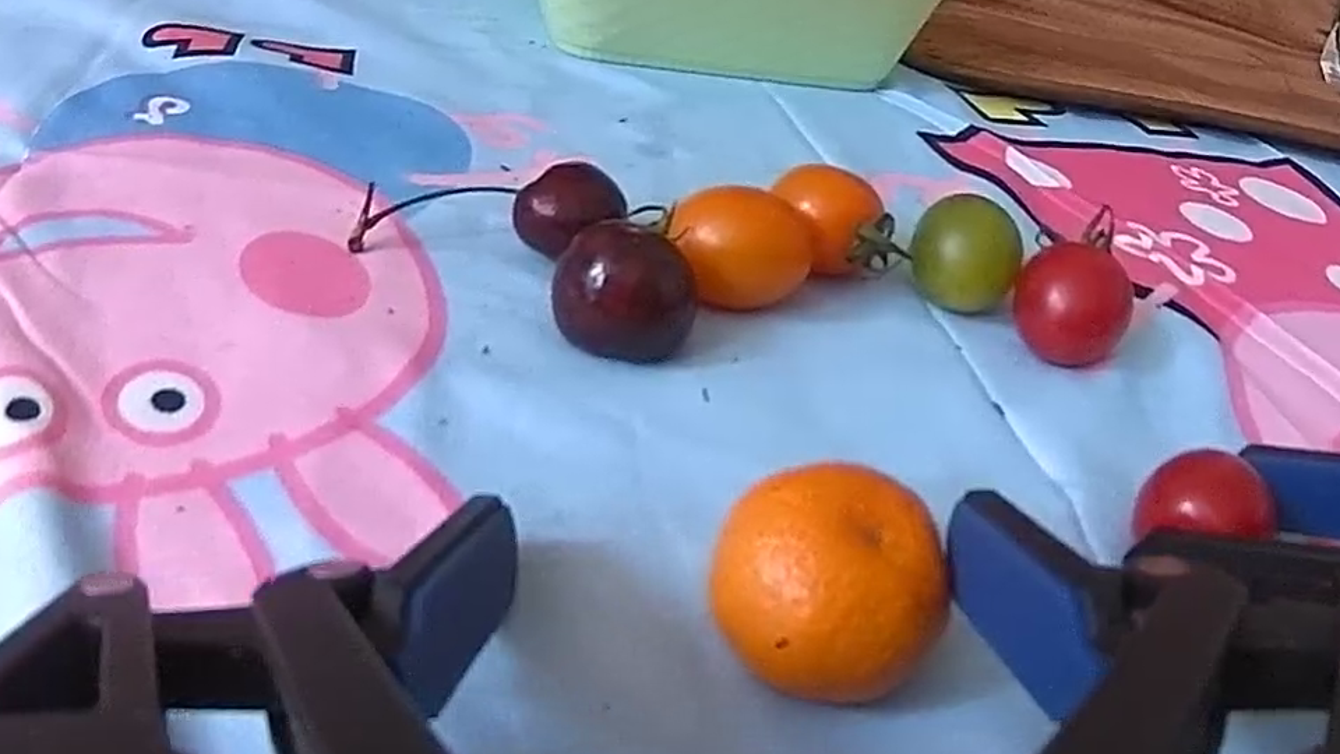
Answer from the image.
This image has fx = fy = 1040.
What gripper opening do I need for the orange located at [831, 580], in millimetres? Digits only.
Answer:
35
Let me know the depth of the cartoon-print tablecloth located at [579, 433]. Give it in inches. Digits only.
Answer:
7.6
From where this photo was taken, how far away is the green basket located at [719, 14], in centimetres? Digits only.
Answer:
36.0
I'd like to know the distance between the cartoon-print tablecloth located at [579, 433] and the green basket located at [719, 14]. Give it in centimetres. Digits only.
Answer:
20.7
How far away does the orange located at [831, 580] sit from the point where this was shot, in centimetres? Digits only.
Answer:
14.0
